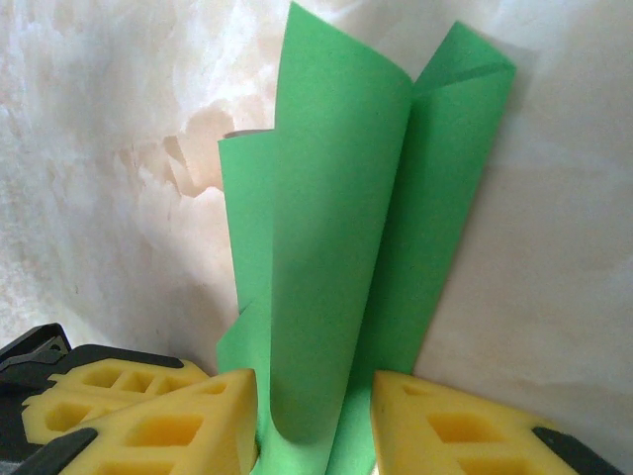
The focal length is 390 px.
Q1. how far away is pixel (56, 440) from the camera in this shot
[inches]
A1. Its depth is about 2.4 in.

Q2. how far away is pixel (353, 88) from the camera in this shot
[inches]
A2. Its depth is about 2.5 in.

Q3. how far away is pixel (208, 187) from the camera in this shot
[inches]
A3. Its depth is about 4.9 in.

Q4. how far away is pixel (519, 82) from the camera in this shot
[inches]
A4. Its depth is about 2.5 in.

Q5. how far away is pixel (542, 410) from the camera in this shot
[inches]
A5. Its depth is about 2.7 in.

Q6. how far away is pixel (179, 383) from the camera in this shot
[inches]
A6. Its depth is about 5.1 in.

